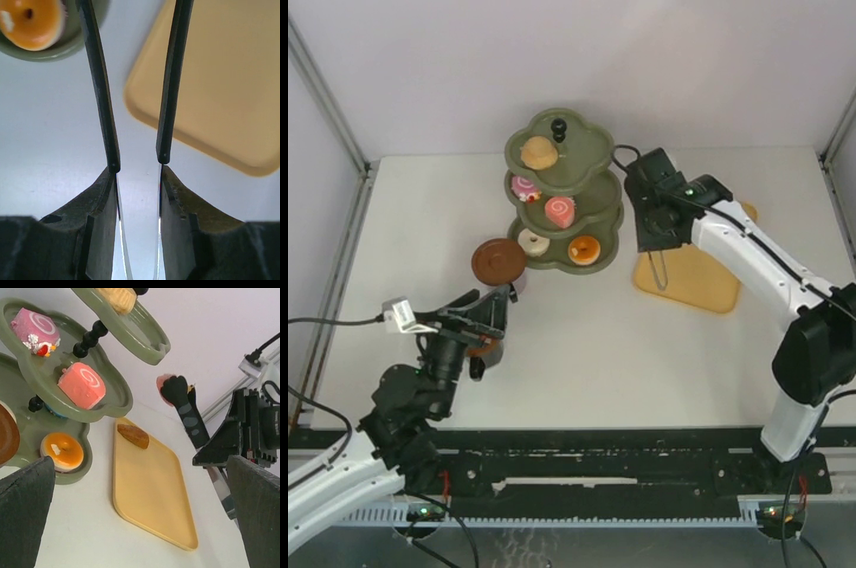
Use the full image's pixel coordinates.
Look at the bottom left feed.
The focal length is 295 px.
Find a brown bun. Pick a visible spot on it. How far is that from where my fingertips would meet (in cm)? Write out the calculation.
Where the fingertips would meet: at (140, 463), depth ≈ 14.9 cm
Brown bun: at (133, 436), depth ≈ 71.0 cm
Ahead = object depth - fingertip depth = 71.0 - 14.9 = 56.1 cm
Right of the fingertips ≈ -2.4 cm
Down from the fingertips ≈ 0.2 cm
Straight-line distance = √(ahead² + right² + down²) = √(56.1² + (-2.4)² + 0.2²) = 56.2 cm
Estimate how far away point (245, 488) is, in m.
0.124
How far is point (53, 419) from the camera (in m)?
0.533
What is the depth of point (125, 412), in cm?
46.4
